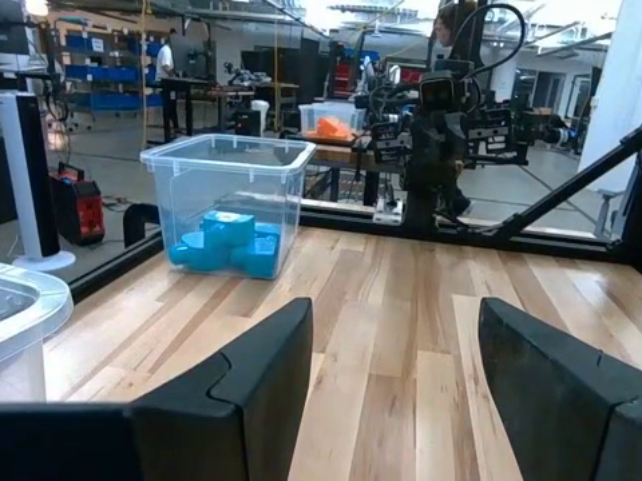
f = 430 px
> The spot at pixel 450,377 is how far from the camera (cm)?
38.7cm
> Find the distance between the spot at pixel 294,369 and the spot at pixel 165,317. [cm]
41.7cm
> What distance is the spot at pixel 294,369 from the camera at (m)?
0.085m
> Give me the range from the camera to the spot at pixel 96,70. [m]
4.790m
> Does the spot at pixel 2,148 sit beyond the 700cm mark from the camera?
no
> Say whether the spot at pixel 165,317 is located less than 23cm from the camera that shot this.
no
